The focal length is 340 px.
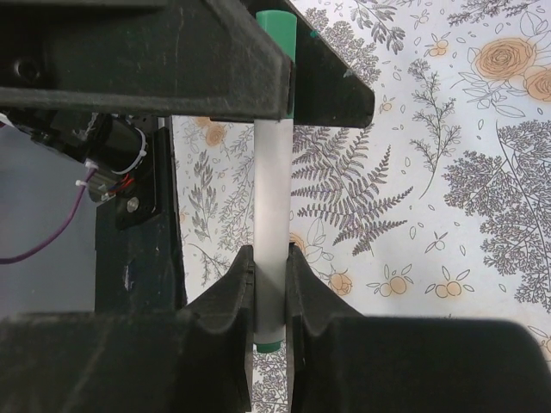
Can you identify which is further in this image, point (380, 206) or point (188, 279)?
point (188, 279)

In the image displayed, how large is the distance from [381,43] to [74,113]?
0.313m

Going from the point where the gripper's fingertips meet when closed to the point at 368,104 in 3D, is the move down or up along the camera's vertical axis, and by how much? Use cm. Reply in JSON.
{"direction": "up", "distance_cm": 5.7}

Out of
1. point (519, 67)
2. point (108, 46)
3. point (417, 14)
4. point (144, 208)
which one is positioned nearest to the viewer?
point (108, 46)

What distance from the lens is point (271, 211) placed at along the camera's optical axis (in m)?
0.115

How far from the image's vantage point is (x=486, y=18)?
0.283m

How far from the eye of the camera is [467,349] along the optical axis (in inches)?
1.29

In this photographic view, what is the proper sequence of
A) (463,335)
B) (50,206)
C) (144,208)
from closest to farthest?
1. (463,335)
2. (144,208)
3. (50,206)

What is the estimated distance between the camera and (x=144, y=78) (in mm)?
78

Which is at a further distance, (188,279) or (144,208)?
(144,208)

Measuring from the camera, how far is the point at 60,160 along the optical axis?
1.816ft

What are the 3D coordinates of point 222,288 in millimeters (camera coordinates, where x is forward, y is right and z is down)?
(96, -15, 22)

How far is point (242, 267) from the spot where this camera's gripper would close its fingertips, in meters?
0.036

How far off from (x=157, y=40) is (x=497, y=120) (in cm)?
26.4

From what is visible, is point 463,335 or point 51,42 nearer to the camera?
point 463,335

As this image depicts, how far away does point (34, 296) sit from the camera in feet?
1.519

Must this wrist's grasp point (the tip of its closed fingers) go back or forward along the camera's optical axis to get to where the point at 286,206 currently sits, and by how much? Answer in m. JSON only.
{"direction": "back", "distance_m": 0.032}

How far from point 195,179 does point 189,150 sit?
0.146 ft

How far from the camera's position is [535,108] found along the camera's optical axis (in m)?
0.243

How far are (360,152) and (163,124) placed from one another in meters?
0.278

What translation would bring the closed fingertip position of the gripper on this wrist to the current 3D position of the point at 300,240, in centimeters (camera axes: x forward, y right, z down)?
(14.8, 2.3, 0.7)

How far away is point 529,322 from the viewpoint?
0.675 ft

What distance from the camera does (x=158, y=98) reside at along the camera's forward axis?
0.252 feet

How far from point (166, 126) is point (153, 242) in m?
0.159

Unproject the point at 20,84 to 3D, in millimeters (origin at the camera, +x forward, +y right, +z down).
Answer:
(86, -66, -32)

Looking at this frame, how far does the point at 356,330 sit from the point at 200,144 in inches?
15.31

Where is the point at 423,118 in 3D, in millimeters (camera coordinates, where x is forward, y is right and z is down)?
(281, 123, -77)
